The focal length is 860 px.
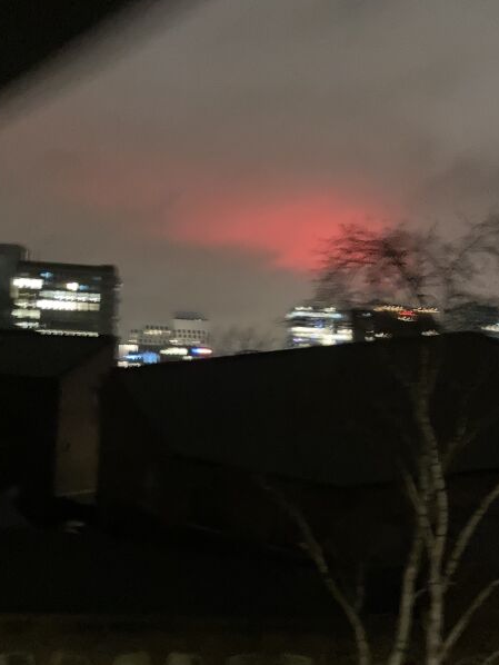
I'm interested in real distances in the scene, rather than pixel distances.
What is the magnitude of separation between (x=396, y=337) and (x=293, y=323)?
9.66ft

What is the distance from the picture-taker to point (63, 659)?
46.9 ft

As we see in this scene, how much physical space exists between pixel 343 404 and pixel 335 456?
5.52 ft

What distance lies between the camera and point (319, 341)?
19.3m

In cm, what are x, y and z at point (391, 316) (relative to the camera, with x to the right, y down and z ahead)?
(193, -21, 1168)

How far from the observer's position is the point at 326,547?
16.7 metres

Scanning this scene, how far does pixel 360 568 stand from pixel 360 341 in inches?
201

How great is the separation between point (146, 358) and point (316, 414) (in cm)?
4240

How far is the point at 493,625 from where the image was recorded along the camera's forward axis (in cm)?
1409

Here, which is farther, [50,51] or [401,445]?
[401,445]

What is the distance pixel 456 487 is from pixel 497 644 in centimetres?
356

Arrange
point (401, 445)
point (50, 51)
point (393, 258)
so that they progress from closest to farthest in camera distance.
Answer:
point (50, 51) → point (393, 258) → point (401, 445)

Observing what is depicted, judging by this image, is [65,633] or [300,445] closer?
[65,633]

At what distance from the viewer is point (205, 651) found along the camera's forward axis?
14.4 metres

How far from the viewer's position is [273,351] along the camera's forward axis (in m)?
22.3

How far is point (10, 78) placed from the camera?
10.6 feet

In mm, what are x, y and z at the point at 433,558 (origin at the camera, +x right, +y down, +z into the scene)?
(1980, 2427, 9070)

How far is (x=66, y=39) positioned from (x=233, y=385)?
733 inches

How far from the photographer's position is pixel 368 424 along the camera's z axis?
1812cm

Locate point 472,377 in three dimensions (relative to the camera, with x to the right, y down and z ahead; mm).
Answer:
(4821, 976, 18443)

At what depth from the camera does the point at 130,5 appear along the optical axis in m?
3.00

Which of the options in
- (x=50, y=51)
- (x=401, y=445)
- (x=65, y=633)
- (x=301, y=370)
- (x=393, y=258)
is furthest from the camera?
(x=301, y=370)

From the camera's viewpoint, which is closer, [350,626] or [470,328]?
[470,328]
